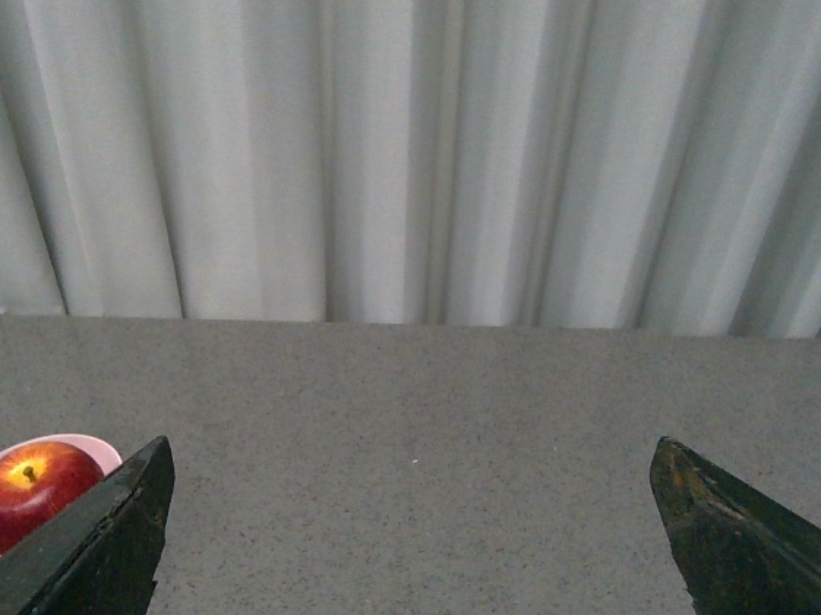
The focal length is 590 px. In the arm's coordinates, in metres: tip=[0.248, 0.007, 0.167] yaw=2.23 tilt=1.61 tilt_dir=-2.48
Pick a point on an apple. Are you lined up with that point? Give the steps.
Apple: at (41, 475)
Going straight down, the gripper lands: below the image
Gap right in the image: about -0.215 m
Gap up in the image: about 0.206 m
Image right, in the arm's axes = (cos(yaw), sin(yaw)) = (cos(2.23), sin(2.23)) = (-0.612, 0.790)
Image up, in the arm's axes = (-sin(yaw), cos(yaw)) = (-0.790, -0.612)
Move = gap right * image right + gap up * image up = -0.215 * (-0.612, 0.790) + 0.206 * (-0.790, -0.612) = (-0.031, -0.296) m
Target = tip + move = (0.248, 0.007) + (-0.031, -0.296) = (0.217, -0.289) m
Length of the move = sqrt((-0.031)^2 + (-0.296)^2) = 0.298 m
Lined up (within 0.02 m)? 0.298 >= 0.02, so no
